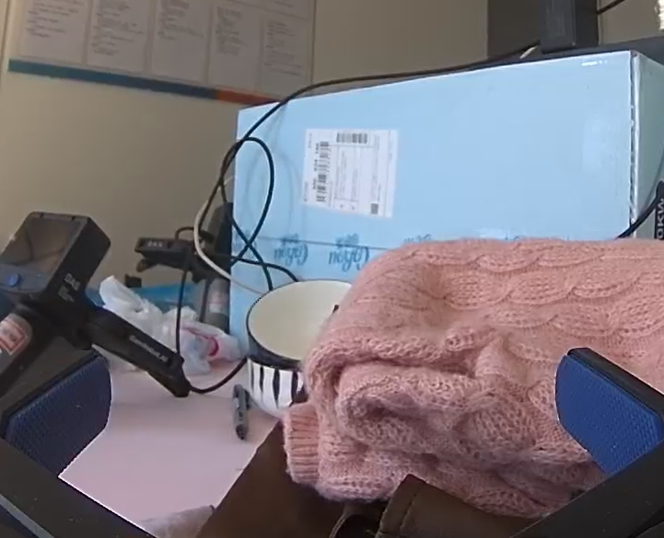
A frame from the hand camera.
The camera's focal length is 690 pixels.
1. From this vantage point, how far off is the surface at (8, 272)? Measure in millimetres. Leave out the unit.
502
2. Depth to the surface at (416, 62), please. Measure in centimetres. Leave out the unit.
295.3
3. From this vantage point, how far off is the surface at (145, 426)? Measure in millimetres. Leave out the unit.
502
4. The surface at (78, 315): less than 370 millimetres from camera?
No
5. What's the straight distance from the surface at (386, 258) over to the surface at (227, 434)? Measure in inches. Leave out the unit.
10.1
